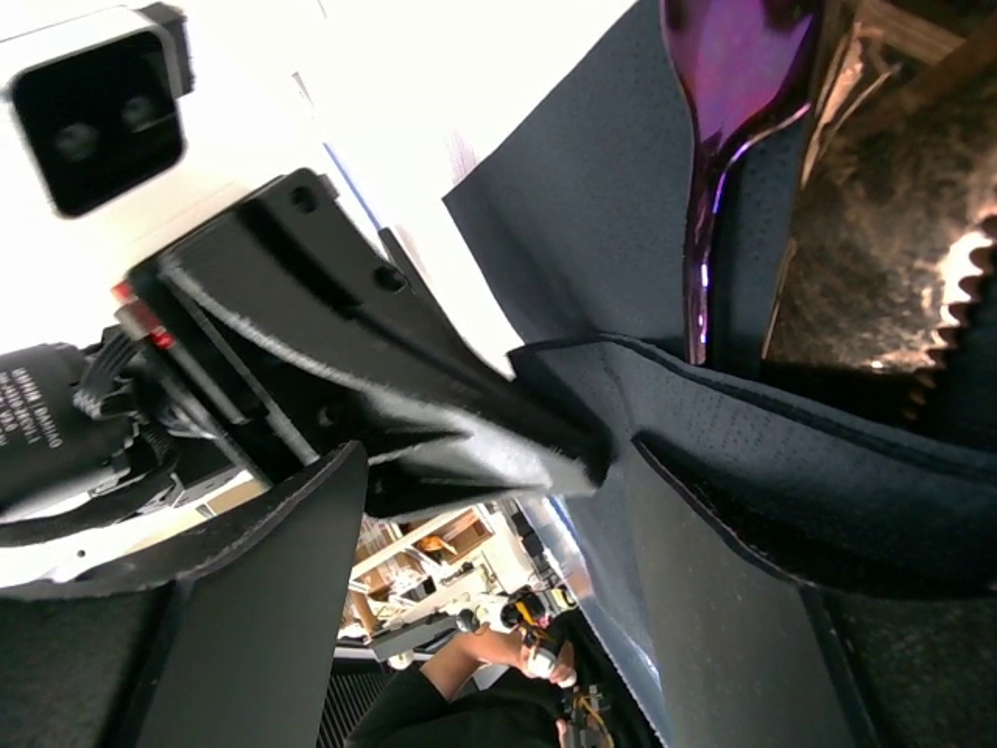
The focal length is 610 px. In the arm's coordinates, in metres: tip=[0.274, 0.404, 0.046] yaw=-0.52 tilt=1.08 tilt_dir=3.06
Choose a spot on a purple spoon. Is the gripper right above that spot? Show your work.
Purple spoon: at (731, 94)
Spot straight below the gripper: (517, 432)
Gap right in the image ≈ -0.006 m, ignoring height (the point only appears right of the landing spot because of the viewpoint)
Gap up in the image ≈ 0.090 m
Image right, in the arm's axes = (cos(yaw), sin(yaw)) = (cos(-0.52), sin(-0.52)) = (0.868, -0.497)
Image up, in the arm's axes = (-sin(yaw), cos(yaw)) = (0.497, 0.868)
Move = gap right × image right + gap up × image up = -0.006 × (0.868, -0.497) + 0.090 × (0.497, 0.868) = (0.040, 0.081) m
Goal = tip + move = (0.274, 0.404) + (0.040, 0.081) = (0.314, 0.485) m
Length of the move = √(0.040² + 0.081²) = 0.090 m
Lined up (within 0.02 m)? 0.090 ≥ 0.02, so no
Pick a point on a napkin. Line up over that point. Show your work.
Napkin: at (732, 452)
Spot straight below the gripper: (517, 432)
Gap right in the image ≈ 0.029 m
Gap up in the image ≈ 0.048 m, ignoring height (the point only appears below the landing spot because of the viewpoint)
Image right, in the arm's axes = (cos(yaw), sin(yaw)) = (cos(-0.52), sin(-0.52)) = (0.868, -0.497)
Image up, in the arm's axes = (-sin(yaw), cos(yaw)) = (0.497, 0.868)
Move = gap right × image right + gap up × image up = 0.029 × (0.868, -0.497) + 0.048 × (0.497, 0.868) = (0.049, 0.027) m
Goal = tip + move = (0.274, 0.404) + (0.049, 0.027) = (0.323, 0.431) m
Length of the move = √(0.049² + 0.027²) = 0.056 m
Lined up before the move (within 0.02 m)? 0.056 ≥ 0.02, so no
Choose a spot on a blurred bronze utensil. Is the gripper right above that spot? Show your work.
Blurred bronze utensil: at (873, 234)
Spot straight below the gripper: (517, 432)
Gap right in the image ≈ 0.017 m
Gap up in the image ≈ 0.094 m
Image right, in the arm's axes = (cos(yaw), sin(yaw)) = (cos(-0.52), sin(-0.52)) = (0.868, -0.497)
Image up, in the arm's axes = (-sin(yaw), cos(yaw)) = (0.497, 0.868)
Move = gap right × image right + gap up × image up = 0.017 × (0.868, -0.497) + 0.094 × (0.497, 0.868) = (0.061, 0.073) m
Goal = tip + move = (0.274, 0.404) + (0.061, 0.073) = (0.335, 0.477) m
Length of the move = √(0.061² + 0.073²) = 0.095 m
Lined up (within 0.02 m)? 0.095 ≥ 0.02, so no
